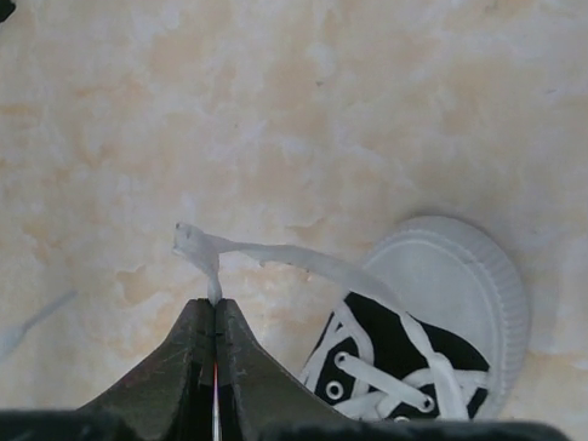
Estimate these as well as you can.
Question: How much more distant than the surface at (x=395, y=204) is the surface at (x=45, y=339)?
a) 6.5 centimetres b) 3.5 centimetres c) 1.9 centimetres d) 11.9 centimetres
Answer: d)

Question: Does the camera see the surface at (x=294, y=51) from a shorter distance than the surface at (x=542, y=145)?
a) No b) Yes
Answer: a)

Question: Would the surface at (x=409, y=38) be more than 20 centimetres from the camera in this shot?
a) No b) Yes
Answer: b)

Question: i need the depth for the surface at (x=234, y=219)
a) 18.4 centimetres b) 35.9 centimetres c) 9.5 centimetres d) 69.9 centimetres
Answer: b)

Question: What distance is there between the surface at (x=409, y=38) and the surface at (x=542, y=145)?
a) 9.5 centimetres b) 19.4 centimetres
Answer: a)

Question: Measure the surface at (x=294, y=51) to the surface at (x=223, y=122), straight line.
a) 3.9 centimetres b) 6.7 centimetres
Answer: b)

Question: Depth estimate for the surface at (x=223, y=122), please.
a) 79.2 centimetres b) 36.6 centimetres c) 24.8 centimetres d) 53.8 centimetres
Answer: b)

